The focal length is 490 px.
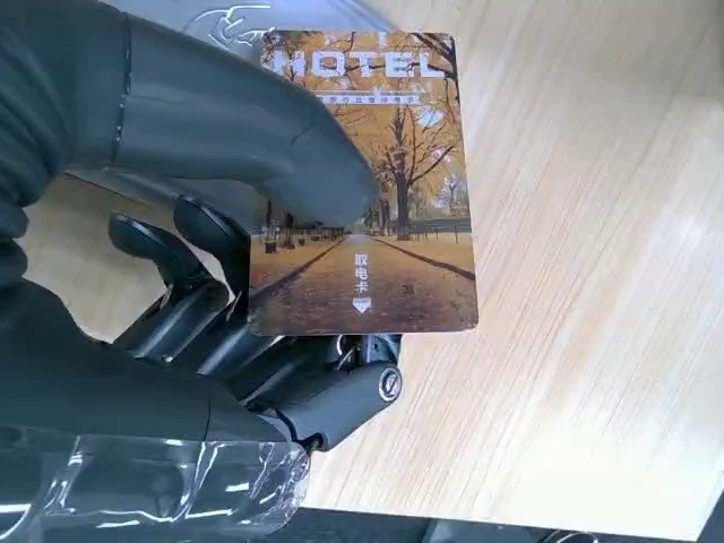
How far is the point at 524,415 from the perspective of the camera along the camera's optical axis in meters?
0.259

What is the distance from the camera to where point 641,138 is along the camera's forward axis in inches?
9.56

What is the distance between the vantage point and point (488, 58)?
7.49 inches

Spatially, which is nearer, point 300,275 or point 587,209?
point 300,275

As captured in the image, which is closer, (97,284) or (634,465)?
(97,284)

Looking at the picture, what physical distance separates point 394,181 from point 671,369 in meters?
0.291

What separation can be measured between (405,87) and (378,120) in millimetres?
12

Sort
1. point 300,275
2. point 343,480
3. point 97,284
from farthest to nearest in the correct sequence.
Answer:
point 343,480, point 97,284, point 300,275

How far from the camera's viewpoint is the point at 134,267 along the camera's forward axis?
16.4cm

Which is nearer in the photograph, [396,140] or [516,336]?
[396,140]

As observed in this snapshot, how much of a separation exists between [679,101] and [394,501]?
246 mm

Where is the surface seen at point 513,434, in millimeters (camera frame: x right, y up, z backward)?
(80, -87, -259)

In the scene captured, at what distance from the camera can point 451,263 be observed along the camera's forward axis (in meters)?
0.121

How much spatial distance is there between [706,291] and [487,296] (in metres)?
0.189

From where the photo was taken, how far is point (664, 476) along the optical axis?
36.2 centimetres

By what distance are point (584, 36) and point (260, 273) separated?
182 mm

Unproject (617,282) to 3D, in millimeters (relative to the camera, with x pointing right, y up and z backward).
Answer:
(139, -6, -265)

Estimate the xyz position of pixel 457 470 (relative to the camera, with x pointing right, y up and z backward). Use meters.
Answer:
(0.048, -0.100, -0.245)

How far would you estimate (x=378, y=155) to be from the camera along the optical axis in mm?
126

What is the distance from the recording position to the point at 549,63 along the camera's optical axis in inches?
8.05

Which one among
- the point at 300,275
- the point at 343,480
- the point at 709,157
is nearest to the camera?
the point at 300,275

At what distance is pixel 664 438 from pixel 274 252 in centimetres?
35.0

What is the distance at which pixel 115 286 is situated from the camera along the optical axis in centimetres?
16.4
